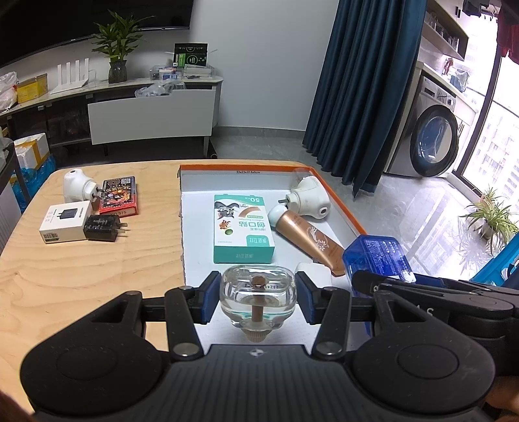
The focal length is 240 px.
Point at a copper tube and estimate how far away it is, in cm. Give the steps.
Pixel: (308, 238)
Opposite edges: (301, 250), (317, 229)
Span in the image = √((317 - 301)² + (250 - 229)²) = 26 px
Physical span ≈ 3.7 cm
Depth = focal length · physical span / span in the image = 240 · 3.7 / 26 = 34.2 cm
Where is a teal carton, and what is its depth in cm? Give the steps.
Pixel: (242, 232)
Opposite edges: (213, 228), (270, 228)
Span in the image = 270 - 213 = 57 px
Physical span ≈ 6.9 cm
Depth = focal length · physical span / span in the image = 240 · 6.9 / 57 = 29.1 cm
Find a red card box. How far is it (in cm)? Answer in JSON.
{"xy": [118, 198], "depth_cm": 32.3}
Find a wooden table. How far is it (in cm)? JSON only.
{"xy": [81, 269], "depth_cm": 23.7}
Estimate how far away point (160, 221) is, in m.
0.329
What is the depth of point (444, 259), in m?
1.034
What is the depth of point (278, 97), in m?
1.561
